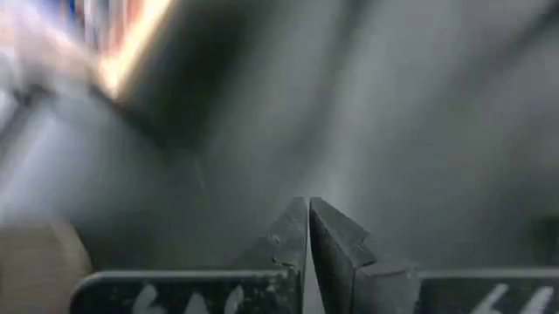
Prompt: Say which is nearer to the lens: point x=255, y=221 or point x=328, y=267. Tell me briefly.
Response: It looks like point x=328, y=267 is nearer.

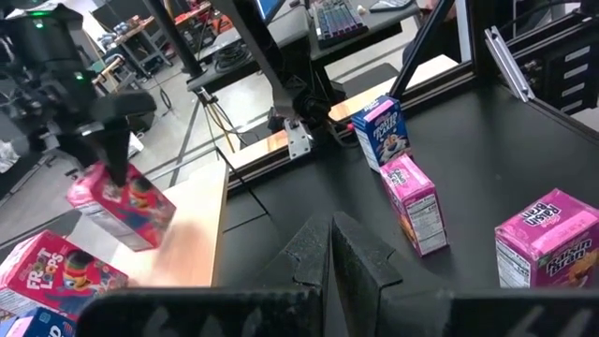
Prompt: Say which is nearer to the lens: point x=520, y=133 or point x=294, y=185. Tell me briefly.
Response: It looks like point x=520, y=133 is nearer.

